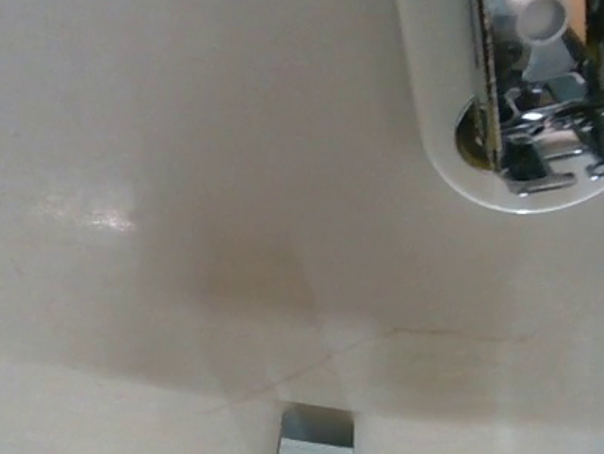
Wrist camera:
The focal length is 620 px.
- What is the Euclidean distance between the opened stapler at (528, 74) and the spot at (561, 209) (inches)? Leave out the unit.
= 1.0
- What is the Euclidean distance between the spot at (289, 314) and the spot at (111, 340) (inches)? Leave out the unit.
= 1.2
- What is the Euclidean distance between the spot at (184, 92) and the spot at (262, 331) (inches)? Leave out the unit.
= 1.5
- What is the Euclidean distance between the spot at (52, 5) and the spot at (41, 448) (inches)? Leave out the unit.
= 3.2
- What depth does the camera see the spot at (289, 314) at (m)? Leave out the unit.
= 0.095
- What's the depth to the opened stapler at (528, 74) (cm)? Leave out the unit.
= 6.6
